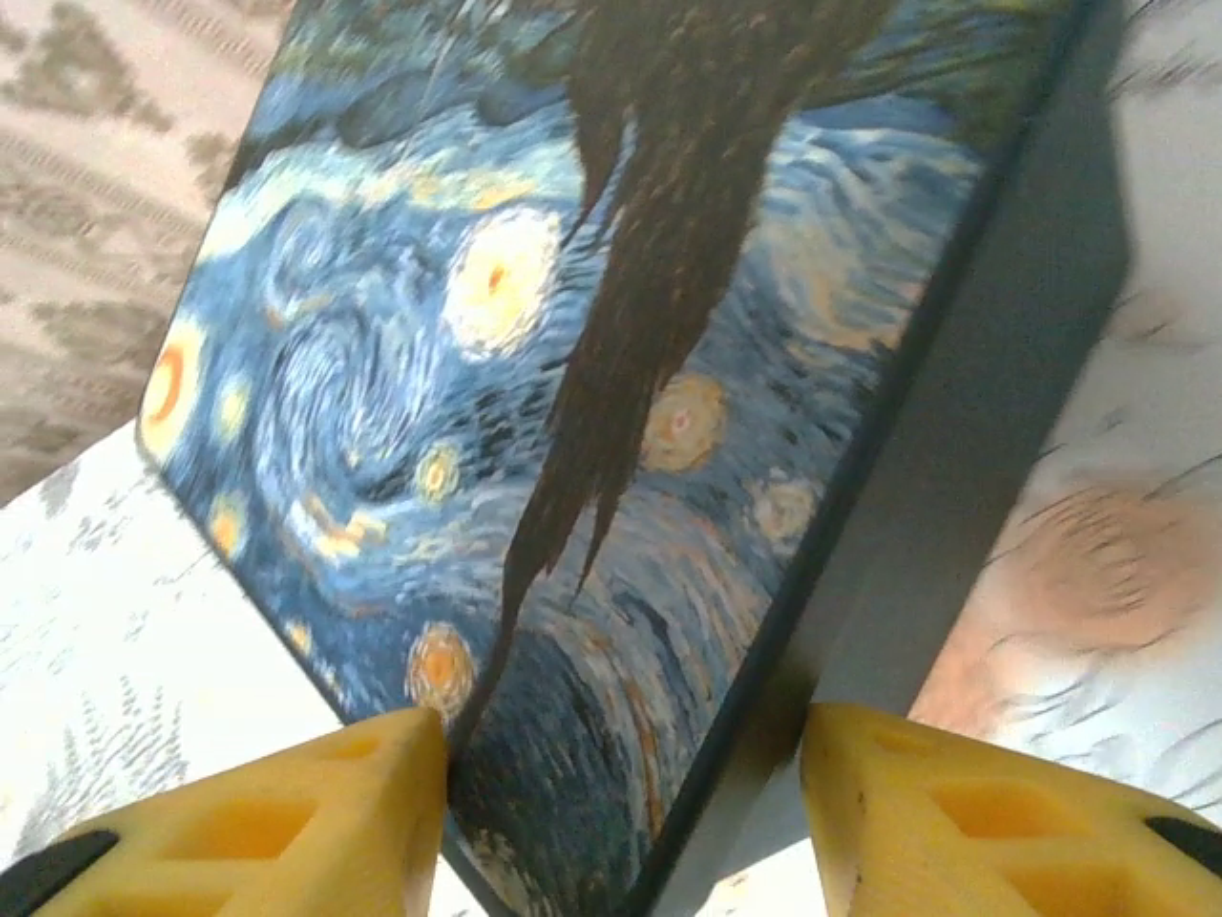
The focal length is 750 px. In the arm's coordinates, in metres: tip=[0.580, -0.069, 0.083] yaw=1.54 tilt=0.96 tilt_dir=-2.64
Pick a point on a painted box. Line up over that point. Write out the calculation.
Painted box: pixel (573, 383)
Where the gripper would land: (626, 742)
Offset right in the picture: about 0.006 m (as if seen from straight overhead; perspective puts the point's pixel left of the landing spot)
Offset up in the picture: about 0.041 m
Picture right, in the arm's axes = (cos(yaw), sin(yaw)) = (cos(1.54), sin(1.54)) = (0.031, 1.000)
Picture up, in the arm's axes = (-sin(yaw), cos(yaw)) = (-1.000, 0.031)
Move = offset right * picture right + offset up * picture up = 0.006 * (0.031, 1.000) + 0.041 * (-1.000, 0.031) = (-0.041, 0.007) m
Target = tip + move = (0.580, -0.069) + (-0.041, 0.007) = (0.539, -0.062) m
Length of the move = sqrt((-0.041)^2 + 0.007^2) = 0.042 m
Lined up before the move (within 0.02 m)? 0.042 >= 0.02, so no
